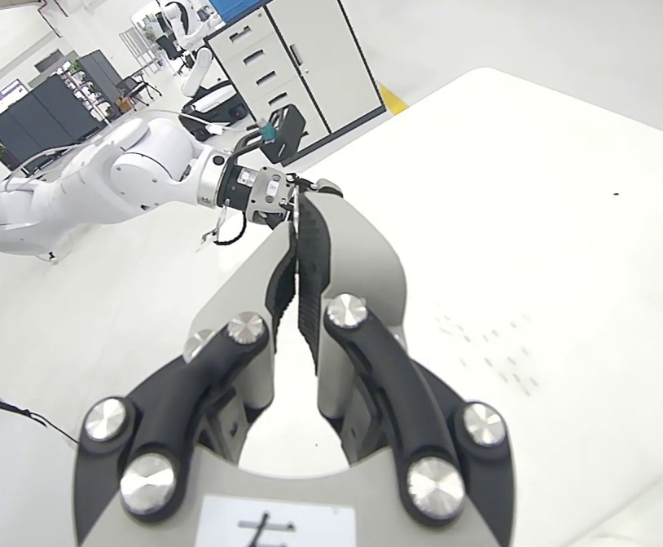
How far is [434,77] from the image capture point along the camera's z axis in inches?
97.46

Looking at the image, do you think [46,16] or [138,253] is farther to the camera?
[46,16]

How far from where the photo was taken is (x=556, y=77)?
1.905 metres

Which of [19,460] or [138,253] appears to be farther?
[138,253]

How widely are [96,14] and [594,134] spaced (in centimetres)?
719.3

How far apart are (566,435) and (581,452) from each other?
1.4cm

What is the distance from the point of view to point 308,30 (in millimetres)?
2041

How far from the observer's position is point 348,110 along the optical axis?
2371mm

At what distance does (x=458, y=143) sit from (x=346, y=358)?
0.577 metres

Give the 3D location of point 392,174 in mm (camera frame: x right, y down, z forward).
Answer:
(102, -158, 619)

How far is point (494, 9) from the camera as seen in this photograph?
276.7cm

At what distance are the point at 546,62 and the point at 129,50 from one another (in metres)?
5.894

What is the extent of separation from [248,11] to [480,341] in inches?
87.61

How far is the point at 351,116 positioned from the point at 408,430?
2.547m

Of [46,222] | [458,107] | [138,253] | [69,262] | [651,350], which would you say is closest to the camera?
[651,350]

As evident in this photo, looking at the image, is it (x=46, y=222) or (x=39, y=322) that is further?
(x=39, y=322)

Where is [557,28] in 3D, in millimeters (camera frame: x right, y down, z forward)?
(1316, -1398, 2189)

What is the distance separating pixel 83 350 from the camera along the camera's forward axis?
2.293 metres

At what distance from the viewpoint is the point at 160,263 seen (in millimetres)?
2570

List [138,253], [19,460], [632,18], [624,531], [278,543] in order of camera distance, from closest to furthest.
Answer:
1. [278,543]
2. [624,531]
3. [19,460]
4. [632,18]
5. [138,253]

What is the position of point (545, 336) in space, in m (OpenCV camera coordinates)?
(0.180, 0.051, 0.357)

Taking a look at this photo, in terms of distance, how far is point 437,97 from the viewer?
2.324ft

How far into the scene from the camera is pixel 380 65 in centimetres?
303.1
